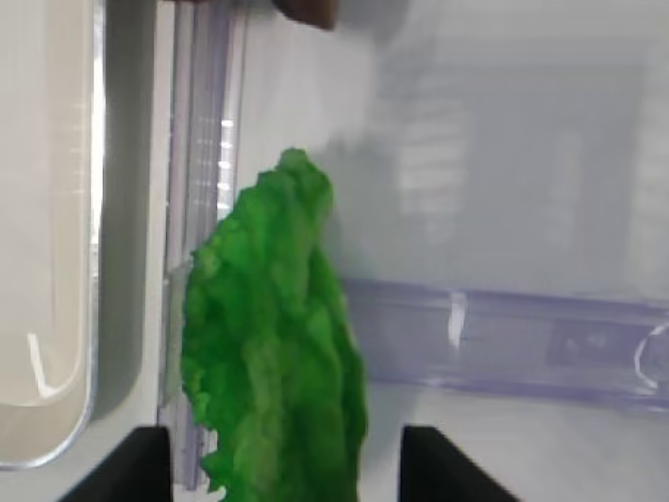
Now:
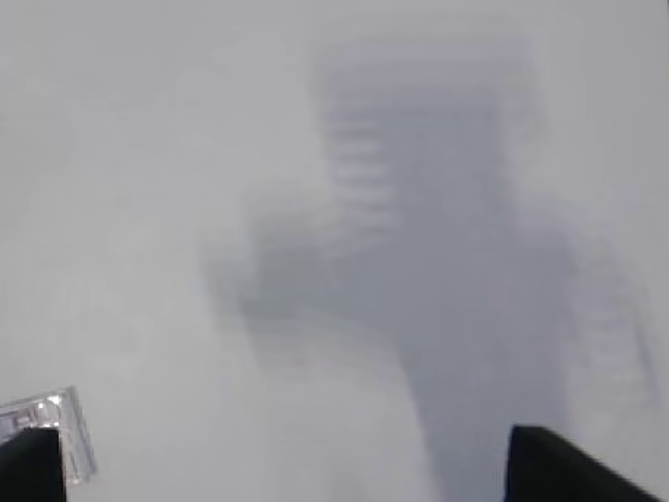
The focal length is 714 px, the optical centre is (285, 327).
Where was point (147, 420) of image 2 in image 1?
out of view
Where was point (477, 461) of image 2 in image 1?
out of view
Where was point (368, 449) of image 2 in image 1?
out of view
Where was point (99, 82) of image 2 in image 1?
out of view
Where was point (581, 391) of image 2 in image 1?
out of view
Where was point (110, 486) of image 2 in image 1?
out of view
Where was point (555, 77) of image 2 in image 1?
out of view
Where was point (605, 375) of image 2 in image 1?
out of view
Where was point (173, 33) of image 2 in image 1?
out of view
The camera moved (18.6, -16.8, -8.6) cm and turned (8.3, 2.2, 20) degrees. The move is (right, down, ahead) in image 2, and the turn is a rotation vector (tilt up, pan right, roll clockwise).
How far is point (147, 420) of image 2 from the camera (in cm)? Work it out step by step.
Same point in image 1: out of view, so can't triangulate
Depth by eye: about 29.8 cm
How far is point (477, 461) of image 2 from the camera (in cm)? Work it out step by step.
Same point in image 1: out of view, so can't triangulate
Depth by eye: about 30.5 cm
